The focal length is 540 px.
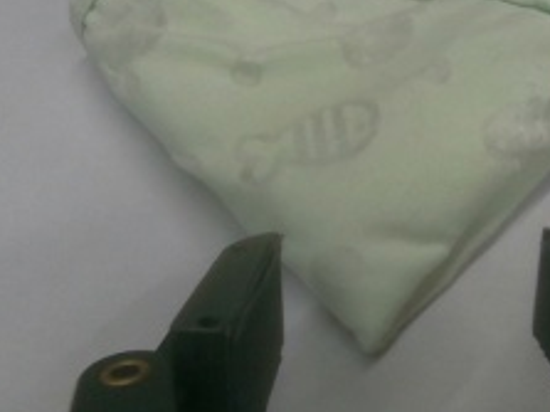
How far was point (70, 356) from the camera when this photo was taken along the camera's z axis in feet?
0.42

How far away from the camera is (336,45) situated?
0.15 meters

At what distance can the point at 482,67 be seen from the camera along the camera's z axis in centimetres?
12.6

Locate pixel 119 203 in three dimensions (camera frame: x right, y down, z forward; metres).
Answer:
(-0.040, 0.000, 0.149)

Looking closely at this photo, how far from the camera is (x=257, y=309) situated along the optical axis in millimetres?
80

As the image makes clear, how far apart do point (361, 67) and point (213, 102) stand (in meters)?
0.04

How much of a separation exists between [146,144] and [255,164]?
4.6cm

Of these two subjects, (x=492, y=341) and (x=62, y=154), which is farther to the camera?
(x=62, y=154)

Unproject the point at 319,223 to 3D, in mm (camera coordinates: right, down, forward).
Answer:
(10, 4, 117)

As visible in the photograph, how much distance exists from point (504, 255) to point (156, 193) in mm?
93

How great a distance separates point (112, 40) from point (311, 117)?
6.1cm

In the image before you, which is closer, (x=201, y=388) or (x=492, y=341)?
(x=201, y=388)

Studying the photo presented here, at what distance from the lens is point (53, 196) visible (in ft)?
0.50

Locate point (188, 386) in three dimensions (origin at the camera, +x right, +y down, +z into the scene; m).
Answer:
(-0.011, 0.023, 0.069)

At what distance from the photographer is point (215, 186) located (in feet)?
0.44

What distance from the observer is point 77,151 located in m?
0.16

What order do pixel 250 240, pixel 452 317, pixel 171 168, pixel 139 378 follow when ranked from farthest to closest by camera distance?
pixel 171 168 → pixel 452 317 → pixel 250 240 → pixel 139 378

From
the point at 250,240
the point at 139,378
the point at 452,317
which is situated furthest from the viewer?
the point at 452,317

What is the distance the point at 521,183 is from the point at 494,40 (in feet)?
0.12

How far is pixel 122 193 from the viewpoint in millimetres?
151

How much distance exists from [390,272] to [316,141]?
36 mm

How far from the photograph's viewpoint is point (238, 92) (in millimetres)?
143
